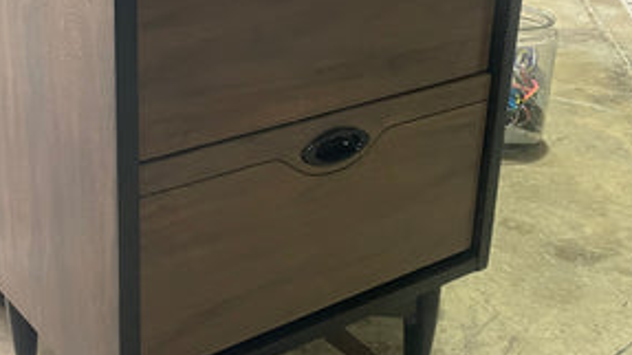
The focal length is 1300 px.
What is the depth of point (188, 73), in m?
1.078
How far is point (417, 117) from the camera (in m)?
1.263
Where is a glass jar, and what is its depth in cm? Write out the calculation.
Position in the image: (531, 78)
Edges: (522, 144), (540, 9)
Size in the image = √((540 − 522)² + (144 − 9)²) = 136 px
Physical size ≈ 22.9 cm
Distance = focal length × physical size ÷ size in the image = 1300 × 22.9 ÷ 136 = 218.9 cm
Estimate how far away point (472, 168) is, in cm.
133.7
